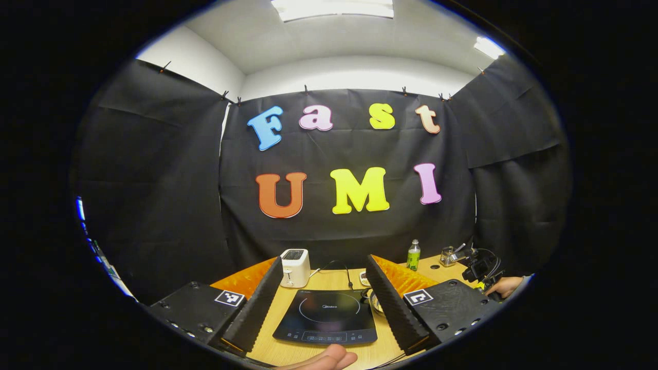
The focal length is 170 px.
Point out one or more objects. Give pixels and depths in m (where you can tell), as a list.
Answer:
- toaster (294, 268): 0.580 m
- wire holder (449, 255)
- induction cooktop (326, 316)
- bottle (414, 255): 0.621 m

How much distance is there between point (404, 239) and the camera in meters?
0.898

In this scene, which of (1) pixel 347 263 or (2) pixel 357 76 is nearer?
(1) pixel 347 263

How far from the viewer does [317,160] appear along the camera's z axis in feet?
3.273

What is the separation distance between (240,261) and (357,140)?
1.201m

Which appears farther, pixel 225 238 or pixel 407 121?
pixel 407 121

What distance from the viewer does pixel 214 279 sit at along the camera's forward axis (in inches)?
25.74

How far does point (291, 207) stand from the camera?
0.950m

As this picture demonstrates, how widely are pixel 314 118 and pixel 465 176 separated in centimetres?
118.1

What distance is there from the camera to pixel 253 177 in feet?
3.165

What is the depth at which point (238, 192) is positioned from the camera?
0.942 m

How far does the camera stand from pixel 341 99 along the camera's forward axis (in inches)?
41.85

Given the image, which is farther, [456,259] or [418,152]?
[418,152]

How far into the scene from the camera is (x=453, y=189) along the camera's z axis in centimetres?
88.5

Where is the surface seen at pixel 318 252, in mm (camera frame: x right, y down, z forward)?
(-56, 437, 905)

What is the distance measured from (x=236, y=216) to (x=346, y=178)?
745 millimetres

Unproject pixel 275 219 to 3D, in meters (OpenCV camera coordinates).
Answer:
(-0.312, 0.214, 0.932)

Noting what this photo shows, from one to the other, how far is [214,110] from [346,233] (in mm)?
1362
